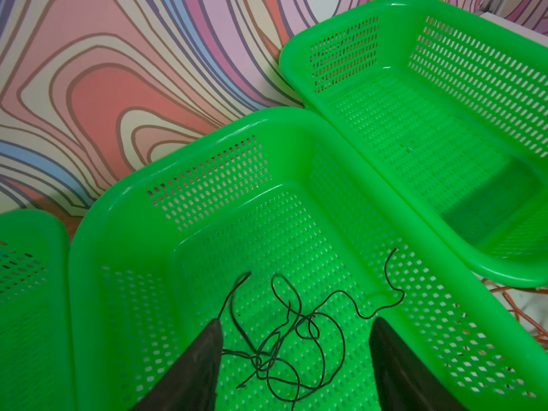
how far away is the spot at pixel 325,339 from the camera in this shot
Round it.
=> 23 centimetres.
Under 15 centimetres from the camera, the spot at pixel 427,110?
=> No.
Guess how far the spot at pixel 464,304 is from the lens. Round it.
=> 15 centimetres.
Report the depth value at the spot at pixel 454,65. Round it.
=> 31 centimetres.
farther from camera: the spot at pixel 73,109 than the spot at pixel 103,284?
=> Yes.
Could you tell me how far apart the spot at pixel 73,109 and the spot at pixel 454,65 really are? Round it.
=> 50 centimetres.
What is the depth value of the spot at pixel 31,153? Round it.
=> 28 centimetres.
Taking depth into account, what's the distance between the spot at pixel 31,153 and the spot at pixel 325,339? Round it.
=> 37 centimetres.
